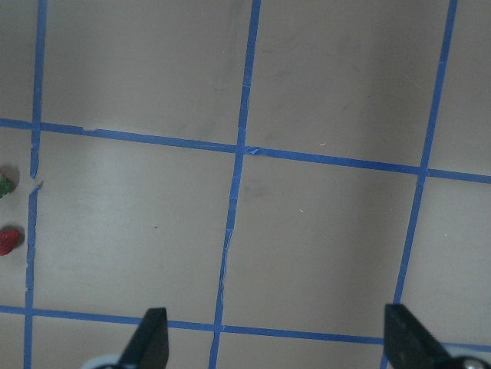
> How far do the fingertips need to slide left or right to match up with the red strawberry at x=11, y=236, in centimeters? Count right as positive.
-29.7
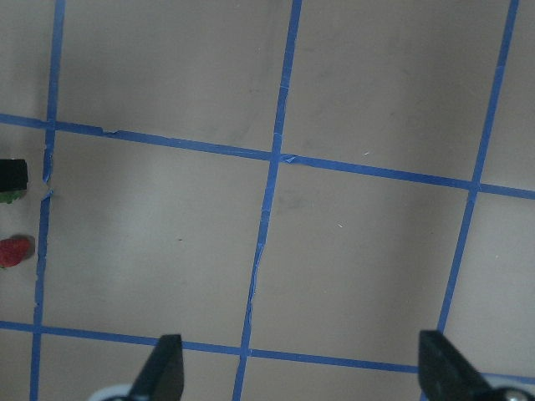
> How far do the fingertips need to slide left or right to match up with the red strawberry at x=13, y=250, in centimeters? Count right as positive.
-28.8
